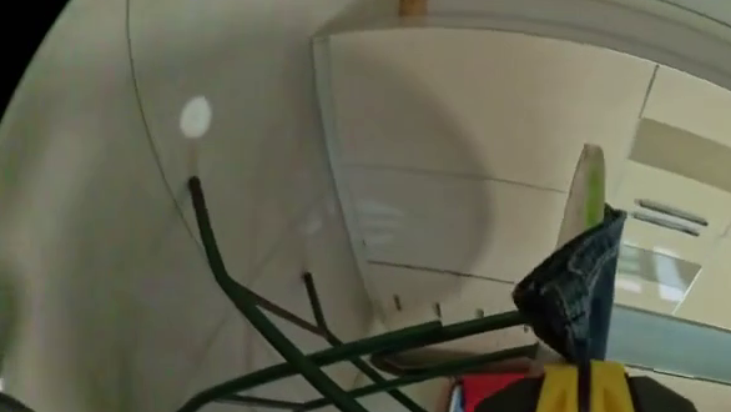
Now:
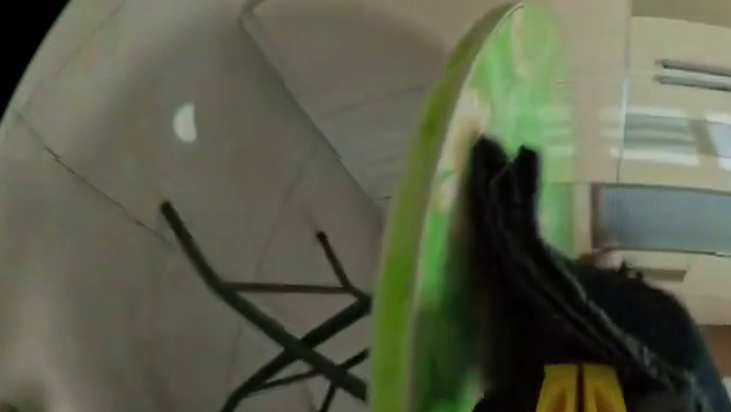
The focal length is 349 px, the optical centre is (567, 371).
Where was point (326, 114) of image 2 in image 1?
[346, 167]
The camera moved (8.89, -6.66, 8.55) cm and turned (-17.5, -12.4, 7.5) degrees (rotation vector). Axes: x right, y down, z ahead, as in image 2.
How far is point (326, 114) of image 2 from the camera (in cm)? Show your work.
Same point in image 1: (346, 167)
Lens distortion: too large to triangulate
Depth by eye ≈ 72.8 cm
